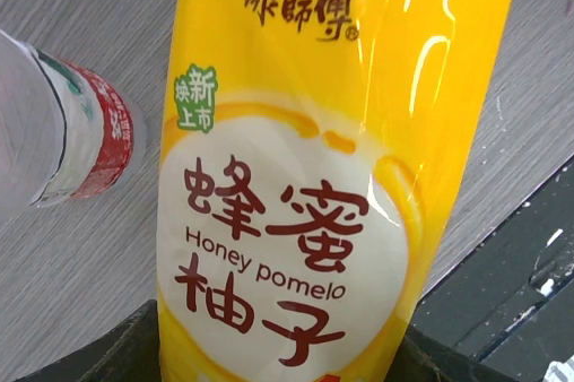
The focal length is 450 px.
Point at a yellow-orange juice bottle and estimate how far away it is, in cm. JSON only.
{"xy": [324, 102], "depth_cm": 6.7}
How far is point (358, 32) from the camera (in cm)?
6.3
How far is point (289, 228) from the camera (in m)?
0.075
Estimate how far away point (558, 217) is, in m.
0.279
